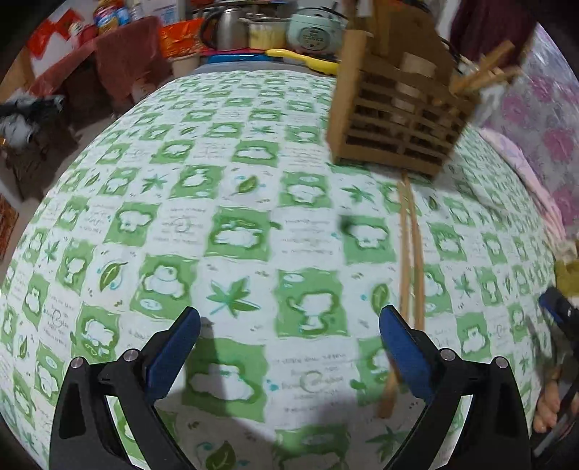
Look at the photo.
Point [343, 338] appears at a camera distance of 119 millimetres.
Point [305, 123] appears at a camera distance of 248 millimetres.
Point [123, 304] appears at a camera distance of 108 millimetres.
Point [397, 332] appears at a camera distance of 93 millimetres.
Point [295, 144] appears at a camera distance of 219 millimetres.
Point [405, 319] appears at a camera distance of 129 millimetres.
